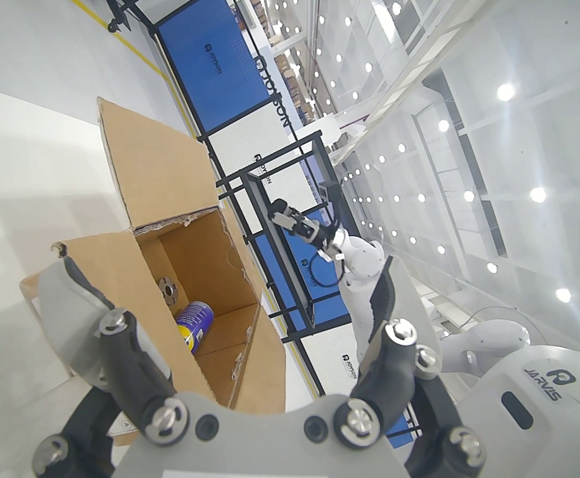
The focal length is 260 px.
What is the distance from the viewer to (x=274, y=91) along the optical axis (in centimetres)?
307.4

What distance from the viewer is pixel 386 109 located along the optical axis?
515.6 centimetres

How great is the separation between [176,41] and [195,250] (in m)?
3.801

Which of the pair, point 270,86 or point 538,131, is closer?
point 270,86

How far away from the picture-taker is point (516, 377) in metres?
0.408

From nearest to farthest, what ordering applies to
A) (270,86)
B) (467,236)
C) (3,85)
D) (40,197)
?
1. (40,197)
2. (3,85)
3. (270,86)
4. (467,236)

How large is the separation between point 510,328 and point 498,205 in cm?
500.6

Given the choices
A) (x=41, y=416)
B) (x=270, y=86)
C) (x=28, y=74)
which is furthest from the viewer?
(x=270, y=86)

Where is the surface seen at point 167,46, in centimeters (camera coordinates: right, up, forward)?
(-155.7, 247.7, 309.0)

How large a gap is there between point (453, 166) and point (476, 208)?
85.3 centimetres

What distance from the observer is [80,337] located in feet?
0.245

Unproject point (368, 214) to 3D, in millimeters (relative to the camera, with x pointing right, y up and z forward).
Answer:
(2020, 634, 6821)

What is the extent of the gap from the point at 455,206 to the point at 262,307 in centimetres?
566.3

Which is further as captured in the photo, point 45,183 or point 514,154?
point 514,154

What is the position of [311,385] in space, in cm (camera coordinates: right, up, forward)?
(28.3, -191.2, 328.5)

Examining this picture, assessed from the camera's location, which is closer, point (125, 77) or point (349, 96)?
point (125, 77)

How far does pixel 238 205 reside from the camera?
3275 mm

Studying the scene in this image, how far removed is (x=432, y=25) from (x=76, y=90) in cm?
462.7

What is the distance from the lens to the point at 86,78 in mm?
1529

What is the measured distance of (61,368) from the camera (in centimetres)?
24.4

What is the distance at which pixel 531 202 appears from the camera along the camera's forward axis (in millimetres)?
4021

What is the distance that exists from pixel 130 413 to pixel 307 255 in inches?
128.96

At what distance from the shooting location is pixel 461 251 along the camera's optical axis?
17.682 ft
